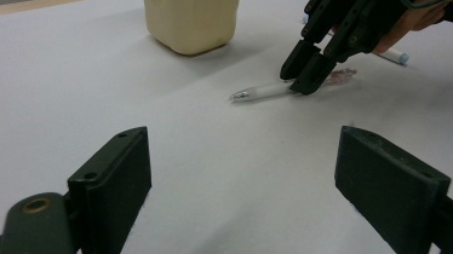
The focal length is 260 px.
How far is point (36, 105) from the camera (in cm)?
21.0
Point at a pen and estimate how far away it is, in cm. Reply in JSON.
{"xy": [263, 91], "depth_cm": 24.0}
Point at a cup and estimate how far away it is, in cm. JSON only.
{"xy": [190, 15], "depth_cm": 24.5}
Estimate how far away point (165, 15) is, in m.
0.256
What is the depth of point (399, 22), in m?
0.195
